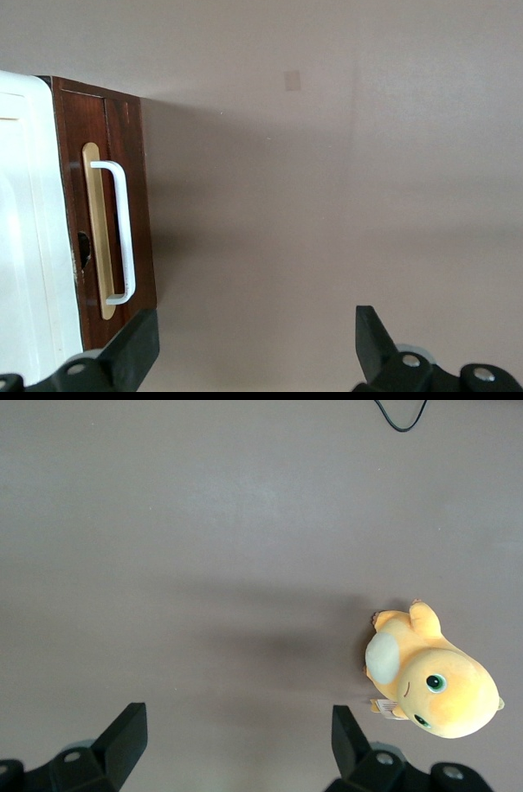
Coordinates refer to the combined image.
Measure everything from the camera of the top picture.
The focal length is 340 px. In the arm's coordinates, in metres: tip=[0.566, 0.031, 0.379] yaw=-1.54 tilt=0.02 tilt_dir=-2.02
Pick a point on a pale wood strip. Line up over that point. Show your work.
Pale wood strip: at (93, 227)
Going straight down, the gripper lands at: (265, 180)
Error right in the image: about -0.187 m
Error up in the image: about -0.025 m
Image right, in the arm's axes = (cos(yaw), sin(yaw)) = (cos(-1.54), sin(-1.54)) = (0.031, -1.000)
Image up, in the arm's axes = (-sin(yaw), cos(yaw)) = (1.000, 0.031)
Move = error right * image right + error up * image up = -0.187 * (0.031, -1.000) + (-0.025) * (1.000, 0.031) = (-0.031, 0.186) m
New position = tip + move = (0.566, 0.031) + (-0.031, 0.186) = (0.535, 0.217) m
Length of the move = sqrt((-0.031)^2 + 0.186^2) = 0.189 m
Lined up already (within 0.02 m)? 0.189 >= 0.02, so no
